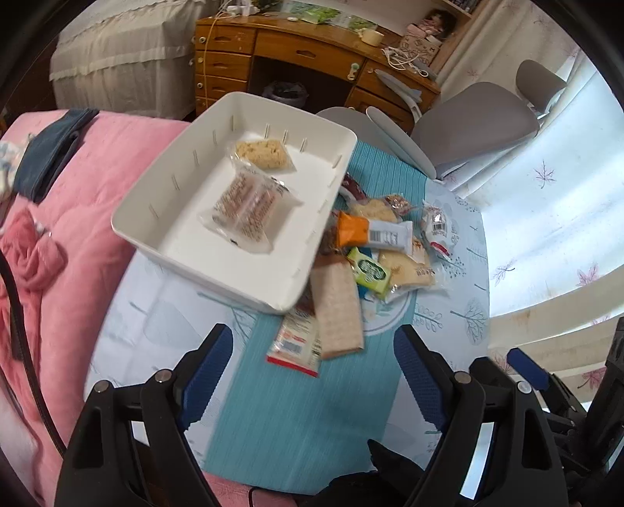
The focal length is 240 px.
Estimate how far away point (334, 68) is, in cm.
77.7
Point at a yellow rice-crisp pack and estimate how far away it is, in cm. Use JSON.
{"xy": [263, 153], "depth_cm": 36.2}
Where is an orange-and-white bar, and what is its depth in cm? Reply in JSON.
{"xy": [373, 234], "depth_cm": 32.6}
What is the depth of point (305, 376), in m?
0.29
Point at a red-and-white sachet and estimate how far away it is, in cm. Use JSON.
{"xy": [295, 344], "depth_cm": 28.5}
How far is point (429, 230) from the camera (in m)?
0.38
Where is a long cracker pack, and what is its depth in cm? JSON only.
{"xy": [337, 307], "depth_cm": 29.7}
